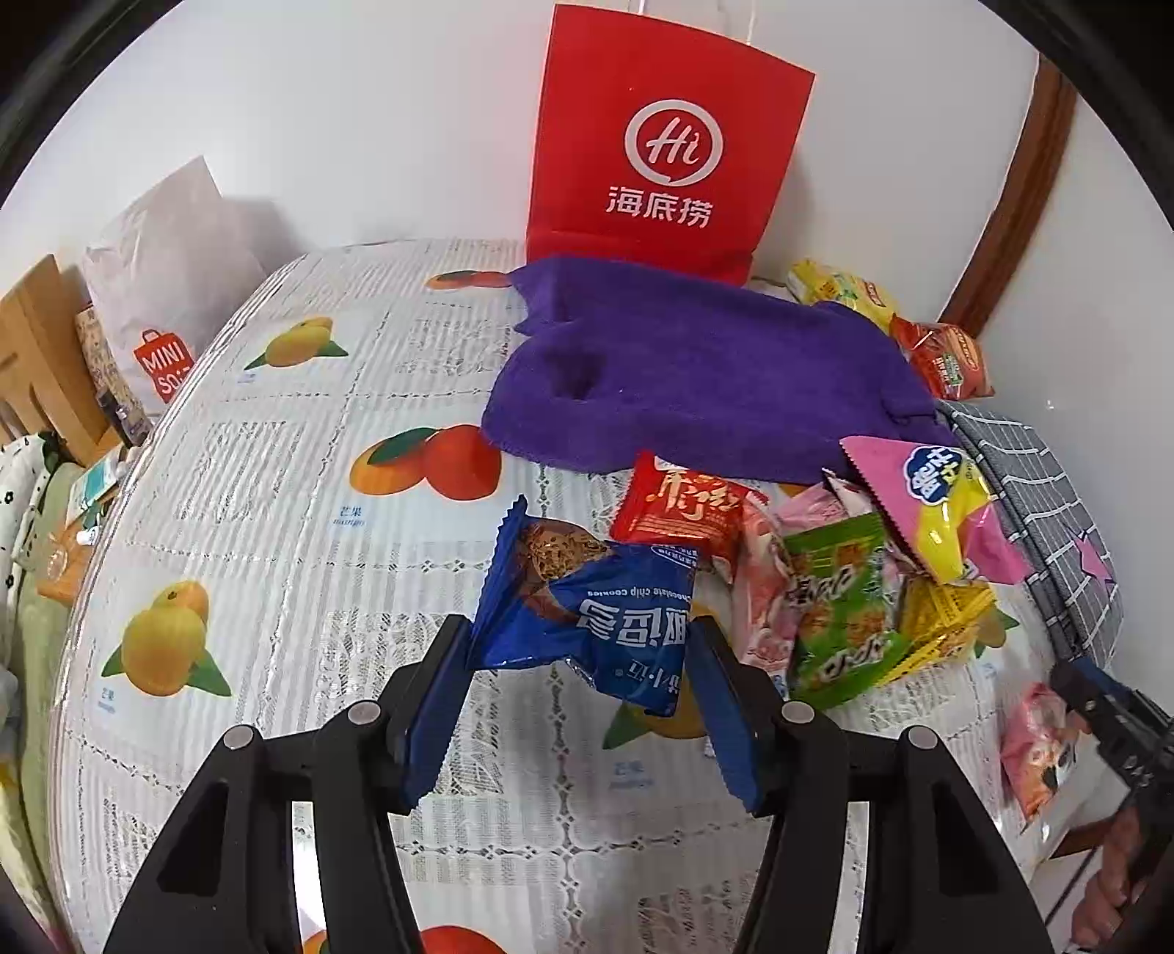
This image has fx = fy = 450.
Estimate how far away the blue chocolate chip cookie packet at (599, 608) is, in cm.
11.6
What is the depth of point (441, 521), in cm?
20.7
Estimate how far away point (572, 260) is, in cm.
33.8
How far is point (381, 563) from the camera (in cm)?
18.9
